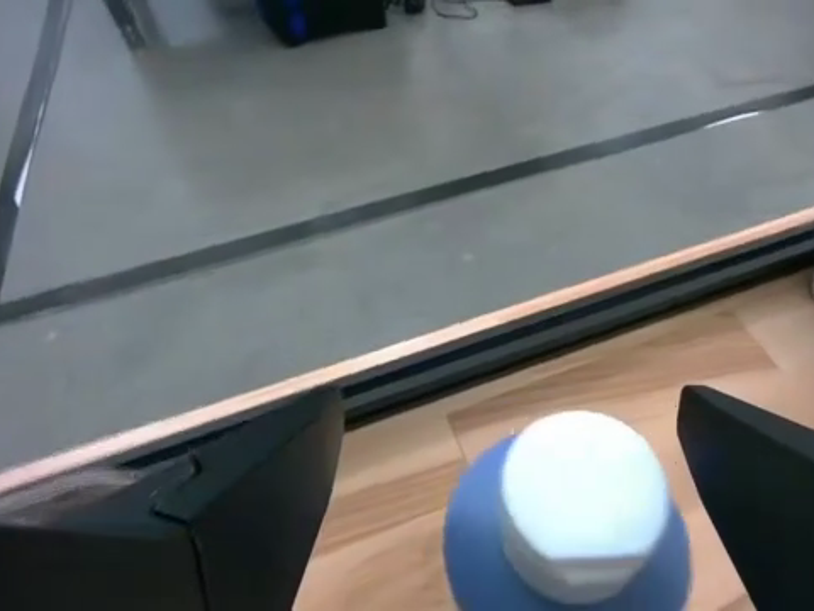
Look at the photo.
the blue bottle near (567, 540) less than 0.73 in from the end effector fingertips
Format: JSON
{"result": false}
